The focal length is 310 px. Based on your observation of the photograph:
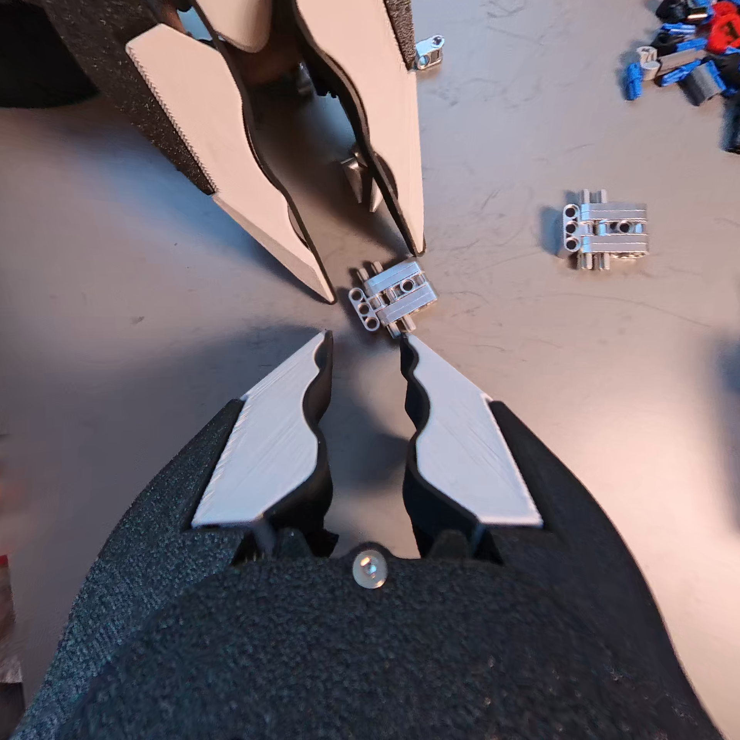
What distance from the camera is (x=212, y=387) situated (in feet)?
0.526

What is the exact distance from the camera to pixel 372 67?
0.103m

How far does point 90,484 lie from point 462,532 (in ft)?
0.624

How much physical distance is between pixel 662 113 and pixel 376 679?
252mm

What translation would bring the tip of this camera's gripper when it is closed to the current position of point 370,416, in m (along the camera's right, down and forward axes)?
(0.000, 0.037, 0.001)

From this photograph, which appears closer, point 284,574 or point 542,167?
point 284,574

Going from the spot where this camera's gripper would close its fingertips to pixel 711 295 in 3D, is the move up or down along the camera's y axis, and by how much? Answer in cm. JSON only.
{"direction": "up", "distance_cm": 2.1}

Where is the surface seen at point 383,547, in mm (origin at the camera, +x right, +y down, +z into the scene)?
(6, 84, 147)

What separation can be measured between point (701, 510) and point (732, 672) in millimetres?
67

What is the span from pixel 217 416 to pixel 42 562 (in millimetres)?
163

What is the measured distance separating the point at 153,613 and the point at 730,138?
281 mm

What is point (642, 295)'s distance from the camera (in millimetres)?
149

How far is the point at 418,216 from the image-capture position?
137 millimetres

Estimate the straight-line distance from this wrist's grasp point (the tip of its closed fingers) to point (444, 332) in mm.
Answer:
37

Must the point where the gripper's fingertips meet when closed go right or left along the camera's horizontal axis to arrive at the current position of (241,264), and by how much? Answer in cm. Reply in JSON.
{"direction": "left", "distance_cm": 6.8}

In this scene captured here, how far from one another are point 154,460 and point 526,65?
282mm

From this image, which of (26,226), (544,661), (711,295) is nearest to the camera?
(544,661)

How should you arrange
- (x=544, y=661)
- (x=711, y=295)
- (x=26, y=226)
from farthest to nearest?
(x=26, y=226) > (x=711, y=295) > (x=544, y=661)

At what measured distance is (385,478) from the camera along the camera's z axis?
150 mm

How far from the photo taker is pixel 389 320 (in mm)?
149

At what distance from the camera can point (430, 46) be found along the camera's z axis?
6.28 inches

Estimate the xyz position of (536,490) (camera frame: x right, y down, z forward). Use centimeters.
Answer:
(3.7, 2.7, 6.9)

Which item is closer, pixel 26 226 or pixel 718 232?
pixel 718 232

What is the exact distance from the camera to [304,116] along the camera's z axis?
170 millimetres

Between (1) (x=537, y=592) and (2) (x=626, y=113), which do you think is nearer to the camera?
(1) (x=537, y=592)

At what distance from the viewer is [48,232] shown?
0.173 m

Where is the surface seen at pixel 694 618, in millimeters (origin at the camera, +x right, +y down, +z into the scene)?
(142, 109, 136)
